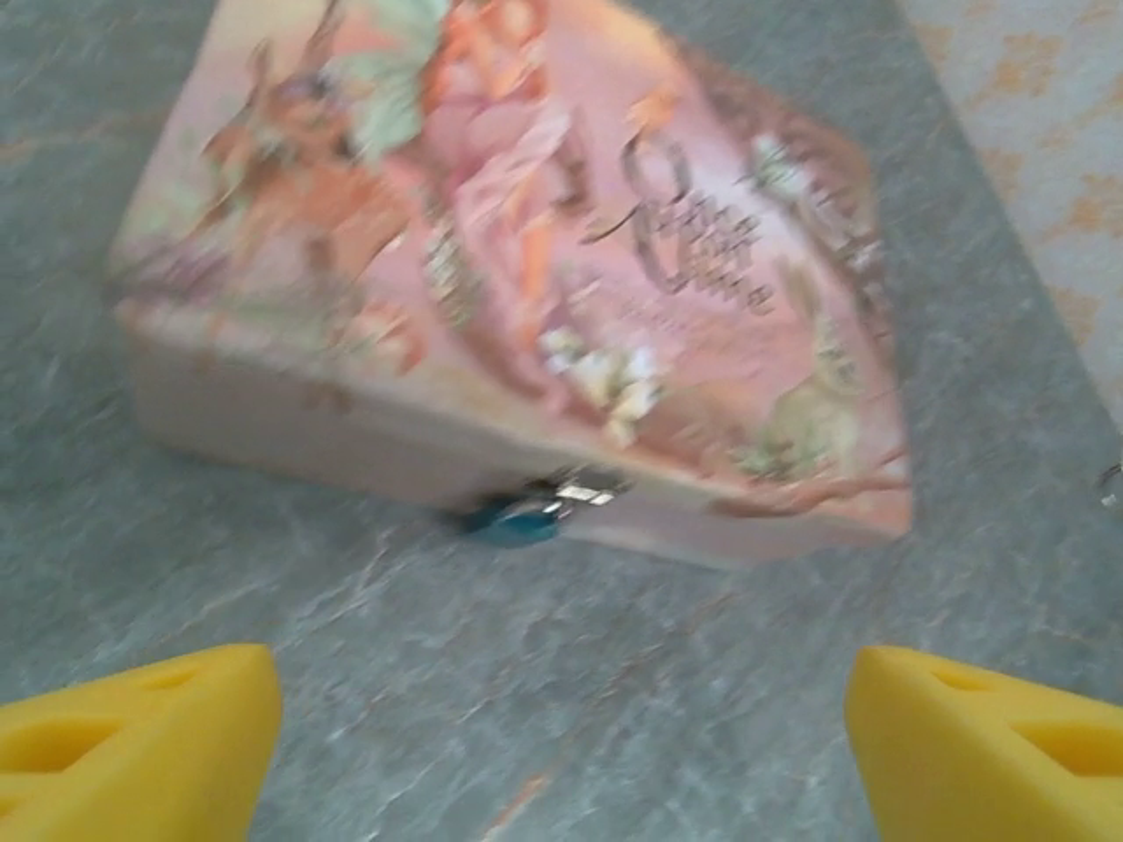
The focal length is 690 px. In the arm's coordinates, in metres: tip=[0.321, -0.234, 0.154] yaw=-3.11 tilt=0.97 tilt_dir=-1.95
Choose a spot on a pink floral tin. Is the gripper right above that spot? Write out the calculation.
Pink floral tin: pixel (527, 264)
Spot straight below the gripper: (330, 699)
Offset right in the image ≈ 0.021 m
Offset up in the image ≈ 0.109 m
Image right, in the arm's axes = (cos(yaw), sin(yaw)) = (cos(-3.11), sin(-3.11)) = (-1.000, -0.032)
Image up, in the arm's axes = (-sin(yaw), cos(yaw)) = (0.032, -1.000)
Move = offset right × image right + offset up × image up = 0.021 × (-1.000, -0.032) + 0.109 × (0.032, -1.000) = (-0.018, -0.110) m
New position = tip + move = (0.321, -0.234) + (-0.018, -0.110) = (0.303, -0.344) m
Length of the move = √((-0.018)² + (-0.110)²) = 0.111 m
Lined up (within 0.02 m)? 0.111 ≥ 0.02, so no
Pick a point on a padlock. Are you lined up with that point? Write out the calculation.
Padlock: pixel (520, 514)
Spot straight below the gripper: (330, 699)
Offset right in the image ≈ 0.042 m
Offset up in the image ≈ 0.052 m
Image right, in the arm's axes = (cos(yaw), sin(yaw)) = (cos(-3.11), sin(-3.11)) = (-1.000, -0.032)
Image up, in the arm's axes = (-sin(yaw), cos(yaw)) = (0.032, -1.000)
Move = offset right × image right + offset up × image up = 0.042 × (-1.000, -0.032) + 0.052 × (0.032, -1.000) = (-0.040, -0.053) m
New position = tip + move = (0.321, -0.234) + (-0.040, -0.053) = (0.281, -0.287) m
Length of the move = √((-0.040)² + (-0.053)²) = 0.066 m
Lined up (within 0.02 m)? 0.066 ≥ 0.02, so no
